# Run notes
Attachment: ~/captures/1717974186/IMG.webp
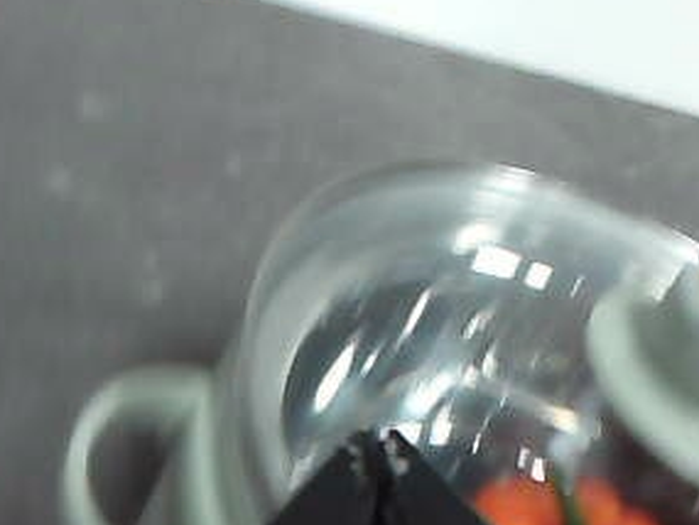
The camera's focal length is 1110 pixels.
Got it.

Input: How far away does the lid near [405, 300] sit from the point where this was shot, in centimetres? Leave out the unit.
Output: 37.0
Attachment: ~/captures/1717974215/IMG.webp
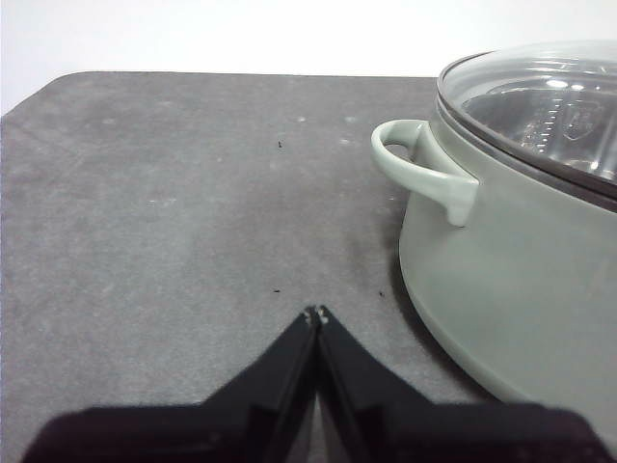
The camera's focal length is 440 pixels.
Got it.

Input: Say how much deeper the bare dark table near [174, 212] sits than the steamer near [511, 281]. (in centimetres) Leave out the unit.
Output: 19.4
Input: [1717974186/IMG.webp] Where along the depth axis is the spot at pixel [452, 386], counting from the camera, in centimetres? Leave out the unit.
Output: 38.8
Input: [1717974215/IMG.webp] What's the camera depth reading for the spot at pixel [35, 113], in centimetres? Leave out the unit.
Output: 56.5
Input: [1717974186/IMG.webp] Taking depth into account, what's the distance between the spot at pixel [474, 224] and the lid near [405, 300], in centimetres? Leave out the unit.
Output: 3.9
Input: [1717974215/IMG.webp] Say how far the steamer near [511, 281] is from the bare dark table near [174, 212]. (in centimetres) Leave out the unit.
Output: 29.0
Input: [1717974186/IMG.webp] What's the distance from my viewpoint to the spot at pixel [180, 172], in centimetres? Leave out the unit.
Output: 59.3
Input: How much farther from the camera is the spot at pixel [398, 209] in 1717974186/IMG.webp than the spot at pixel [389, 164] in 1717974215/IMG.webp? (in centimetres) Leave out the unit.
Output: 16.1
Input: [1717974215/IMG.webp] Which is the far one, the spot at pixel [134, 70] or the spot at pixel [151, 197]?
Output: spot at pixel [134, 70]
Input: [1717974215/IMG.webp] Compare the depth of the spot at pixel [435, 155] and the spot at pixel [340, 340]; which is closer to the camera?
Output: spot at pixel [340, 340]
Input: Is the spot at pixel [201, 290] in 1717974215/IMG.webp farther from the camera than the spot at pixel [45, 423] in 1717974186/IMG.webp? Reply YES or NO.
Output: NO
